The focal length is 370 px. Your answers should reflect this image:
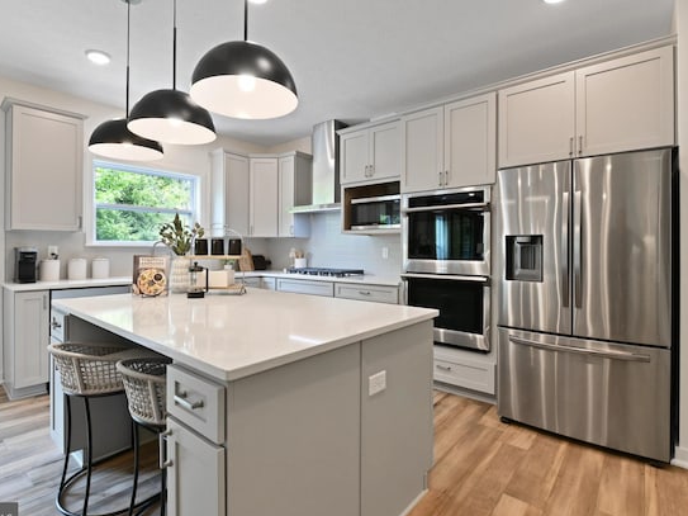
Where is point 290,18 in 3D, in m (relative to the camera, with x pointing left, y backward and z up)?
(0.36, -2.50, 1.60)

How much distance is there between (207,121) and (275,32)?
1200 mm

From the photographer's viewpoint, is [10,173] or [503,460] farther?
[10,173]

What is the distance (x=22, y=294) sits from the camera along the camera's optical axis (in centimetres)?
298

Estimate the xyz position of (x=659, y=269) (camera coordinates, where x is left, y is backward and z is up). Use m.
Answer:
(-1.75, -2.12, -0.06)

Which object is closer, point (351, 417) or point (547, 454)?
point (351, 417)

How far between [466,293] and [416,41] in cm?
195

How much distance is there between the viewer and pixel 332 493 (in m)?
1.32

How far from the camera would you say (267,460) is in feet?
3.65

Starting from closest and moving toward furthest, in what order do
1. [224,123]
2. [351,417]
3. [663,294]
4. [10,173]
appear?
[351,417] < [663,294] < [10,173] < [224,123]

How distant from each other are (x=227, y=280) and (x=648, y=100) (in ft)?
9.21

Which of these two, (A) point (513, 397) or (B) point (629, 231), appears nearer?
(B) point (629, 231)

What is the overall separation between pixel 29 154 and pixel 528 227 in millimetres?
4072

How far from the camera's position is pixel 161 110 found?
1.76 metres

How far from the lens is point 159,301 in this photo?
219 cm

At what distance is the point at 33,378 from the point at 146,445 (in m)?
1.52

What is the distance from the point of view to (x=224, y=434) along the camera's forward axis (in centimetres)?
102

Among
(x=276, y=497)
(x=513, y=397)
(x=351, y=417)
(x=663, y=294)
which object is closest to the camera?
(x=276, y=497)

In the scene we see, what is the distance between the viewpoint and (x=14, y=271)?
337 centimetres

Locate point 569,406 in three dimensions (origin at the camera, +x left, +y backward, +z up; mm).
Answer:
(-1435, -2416, -945)

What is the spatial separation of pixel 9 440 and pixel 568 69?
4333 millimetres

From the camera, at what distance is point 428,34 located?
8.84 ft

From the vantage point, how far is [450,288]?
313 centimetres
